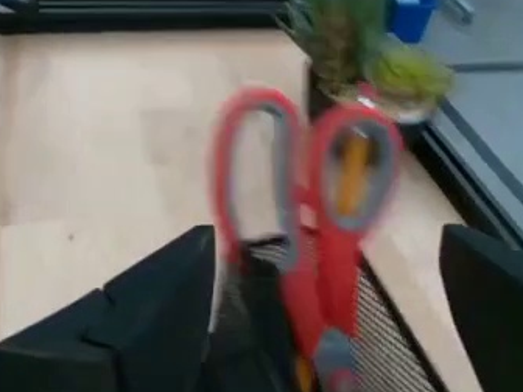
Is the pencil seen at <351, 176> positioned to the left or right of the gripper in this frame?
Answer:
Right, I think.
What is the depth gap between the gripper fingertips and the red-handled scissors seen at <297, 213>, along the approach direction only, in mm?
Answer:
65 mm or so.
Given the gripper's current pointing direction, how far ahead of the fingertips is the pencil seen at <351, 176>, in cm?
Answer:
7.4 cm more.
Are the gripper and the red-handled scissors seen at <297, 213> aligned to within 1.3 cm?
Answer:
no
